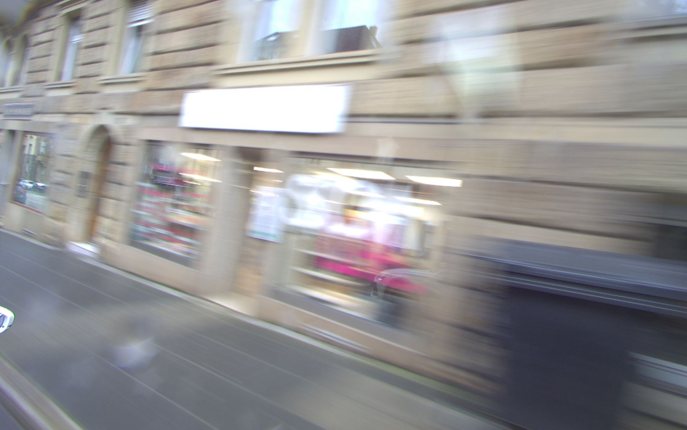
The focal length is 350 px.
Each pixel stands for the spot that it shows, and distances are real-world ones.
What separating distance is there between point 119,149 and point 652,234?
8553 millimetres

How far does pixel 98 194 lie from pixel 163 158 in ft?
8.08

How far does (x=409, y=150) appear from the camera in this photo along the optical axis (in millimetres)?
3918

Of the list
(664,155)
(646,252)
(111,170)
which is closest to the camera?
(664,155)

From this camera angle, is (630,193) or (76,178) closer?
(630,193)

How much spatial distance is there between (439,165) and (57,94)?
10.3m

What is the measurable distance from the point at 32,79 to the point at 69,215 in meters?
4.85

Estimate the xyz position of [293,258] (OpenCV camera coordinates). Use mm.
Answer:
(-757, 482, 5196)

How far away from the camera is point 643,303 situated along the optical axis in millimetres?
1992

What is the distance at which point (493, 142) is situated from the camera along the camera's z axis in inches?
137

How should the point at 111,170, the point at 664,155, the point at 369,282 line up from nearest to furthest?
1. the point at 664,155
2. the point at 369,282
3. the point at 111,170

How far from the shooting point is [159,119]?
6587 millimetres

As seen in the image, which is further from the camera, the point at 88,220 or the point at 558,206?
the point at 88,220

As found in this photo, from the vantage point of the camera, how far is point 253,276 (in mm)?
7943

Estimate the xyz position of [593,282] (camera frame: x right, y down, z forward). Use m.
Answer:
(1.46, 0.33, 2.08)

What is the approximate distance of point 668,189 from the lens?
278cm

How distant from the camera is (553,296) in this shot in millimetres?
2180

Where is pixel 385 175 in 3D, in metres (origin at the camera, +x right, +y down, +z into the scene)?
(0.62, -0.72, 5.37)

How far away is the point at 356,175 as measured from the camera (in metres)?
6.04

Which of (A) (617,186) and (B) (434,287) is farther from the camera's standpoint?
(B) (434,287)

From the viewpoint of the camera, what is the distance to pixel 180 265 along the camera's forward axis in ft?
19.0

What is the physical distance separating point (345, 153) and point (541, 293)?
2762mm

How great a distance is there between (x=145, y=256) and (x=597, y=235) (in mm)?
6625
